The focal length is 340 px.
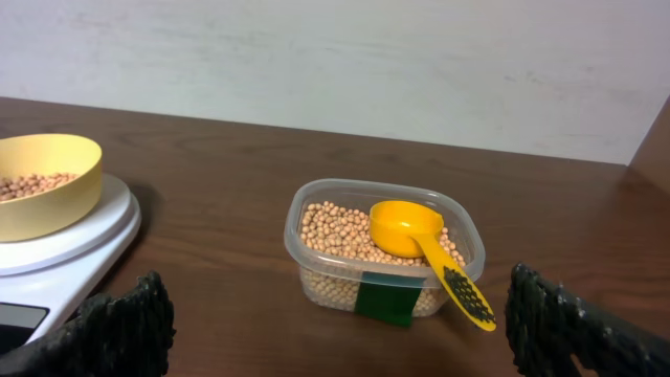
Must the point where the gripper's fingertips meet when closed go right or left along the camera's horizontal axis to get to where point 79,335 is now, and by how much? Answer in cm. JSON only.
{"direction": "left", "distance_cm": 5.1}

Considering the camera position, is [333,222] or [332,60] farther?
[332,60]

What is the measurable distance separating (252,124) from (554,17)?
51.8 centimetres

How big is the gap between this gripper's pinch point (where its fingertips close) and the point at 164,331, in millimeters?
47

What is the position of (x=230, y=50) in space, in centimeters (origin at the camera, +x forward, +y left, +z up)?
(54.9, 16.4, 22.0)

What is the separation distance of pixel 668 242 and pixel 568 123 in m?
0.256

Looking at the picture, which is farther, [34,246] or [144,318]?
[34,246]

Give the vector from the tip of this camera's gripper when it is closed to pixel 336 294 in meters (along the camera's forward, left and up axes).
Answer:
(0.176, -0.004, -0.051)

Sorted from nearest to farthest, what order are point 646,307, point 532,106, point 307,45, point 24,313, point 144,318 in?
point 144,318 < point 24,313 < point 646,307 < point 307,45 < point 532,106

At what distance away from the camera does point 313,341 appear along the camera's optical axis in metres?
0.264

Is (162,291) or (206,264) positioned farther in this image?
(206,264)

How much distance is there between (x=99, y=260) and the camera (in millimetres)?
281

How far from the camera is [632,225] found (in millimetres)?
462

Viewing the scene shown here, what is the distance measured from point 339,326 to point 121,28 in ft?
1.832

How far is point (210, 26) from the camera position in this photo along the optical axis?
0.530 meters

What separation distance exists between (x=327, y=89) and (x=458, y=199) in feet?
0.923

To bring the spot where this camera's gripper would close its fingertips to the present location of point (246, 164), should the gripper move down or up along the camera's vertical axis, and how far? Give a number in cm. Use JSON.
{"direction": "up", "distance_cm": 6.6}

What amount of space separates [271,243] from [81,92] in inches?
19.38

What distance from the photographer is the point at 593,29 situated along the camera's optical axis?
53.0cm

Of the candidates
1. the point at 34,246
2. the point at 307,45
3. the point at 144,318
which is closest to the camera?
the point at 144,318

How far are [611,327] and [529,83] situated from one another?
0.620m

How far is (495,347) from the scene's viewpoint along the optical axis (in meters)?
0.275

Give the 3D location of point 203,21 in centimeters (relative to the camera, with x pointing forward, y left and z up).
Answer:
(52.7, 20.0, 25.8)

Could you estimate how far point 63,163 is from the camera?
332mm

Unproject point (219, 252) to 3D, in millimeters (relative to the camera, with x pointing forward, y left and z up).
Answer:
(335, 111, -65)

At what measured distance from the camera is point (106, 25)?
0.531 metres

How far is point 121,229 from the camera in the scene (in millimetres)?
311
